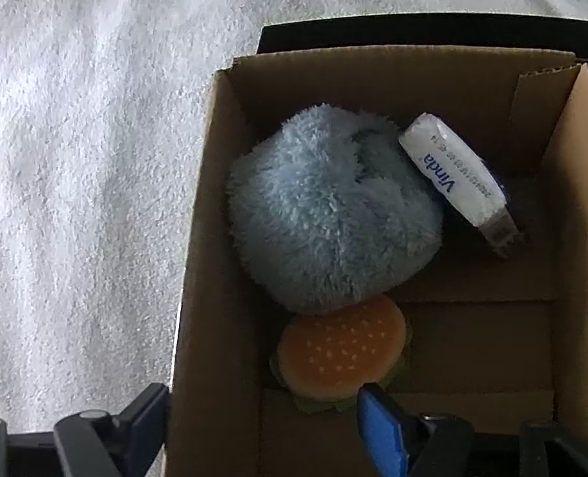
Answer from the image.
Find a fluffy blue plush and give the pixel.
[328, 223]
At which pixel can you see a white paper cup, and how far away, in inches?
I can't answer that: there isn't a white paper cup in the photo.
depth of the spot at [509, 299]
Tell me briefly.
Close to 7.9 inches.
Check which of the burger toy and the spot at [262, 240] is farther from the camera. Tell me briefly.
The burger toy is further away.
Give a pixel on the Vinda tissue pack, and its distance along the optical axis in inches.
[454, 174], 6.5 inches
